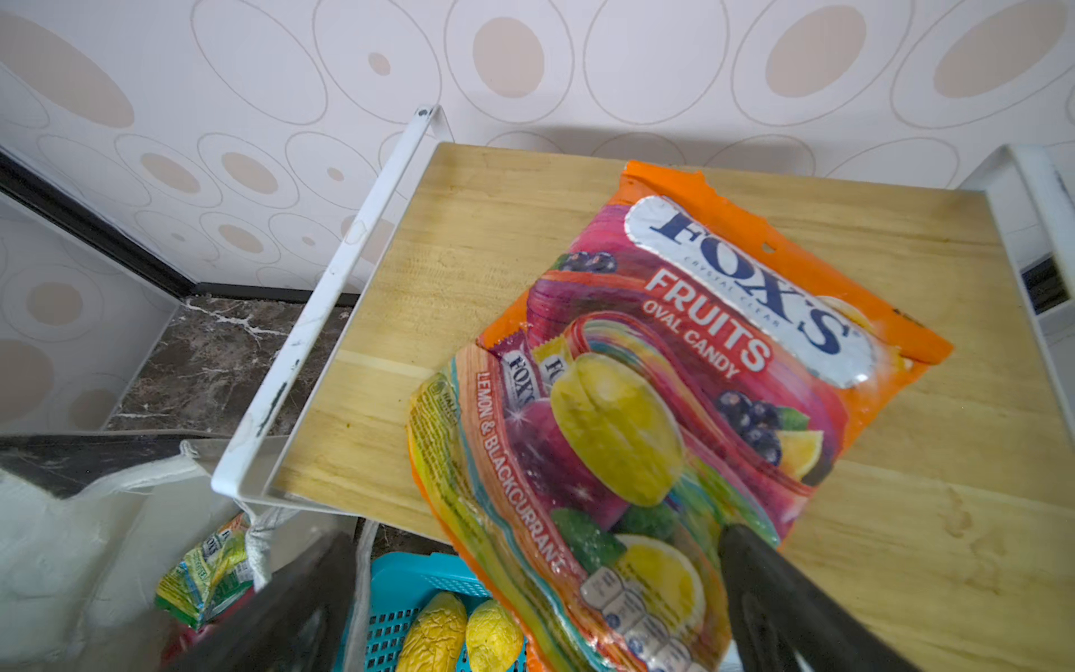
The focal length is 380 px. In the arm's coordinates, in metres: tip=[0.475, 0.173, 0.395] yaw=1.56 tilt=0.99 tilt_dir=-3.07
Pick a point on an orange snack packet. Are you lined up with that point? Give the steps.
Orange snack packet: pixel (669, 378)
Spot straight below the gripper: (541, 549)
Offset right in the image ≈ 0.043 m
Offset up in the image ≈ 0.043 m
Image right, in the arm's axes = (cos(yaw), sin(yaw)) = (cos(1.56), sin(1.56)) = (0.011, 1.000)
Image up, in the arm's axes = (-sin(yaw), cos(yaw)) = (-1.000, 0.011)
Move = offset right · image right + offset up · image up = 0.043 · (0.011, 1.000) + 0.043 · (-1.000, 0.011) = (-0.043, 0.043) m
Target = tip + move = (0.475, 0.173) + (-0.043, 0.043) = (0.432, 0.216) m
Length of the move = √((-0.043)² + 0.043²) = 0.061 m
Lined up (within 0.02 m)? 0.061 ≥ 0.02, so no
